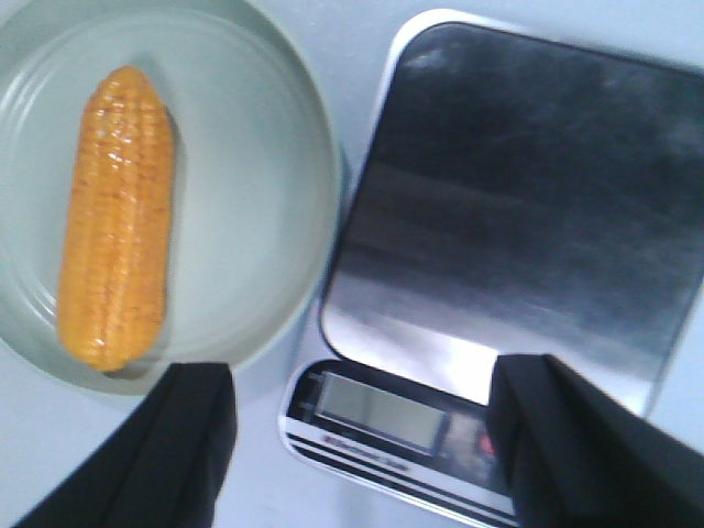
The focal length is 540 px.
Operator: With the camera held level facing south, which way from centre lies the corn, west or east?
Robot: East
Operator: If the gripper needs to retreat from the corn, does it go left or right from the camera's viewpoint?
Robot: Right
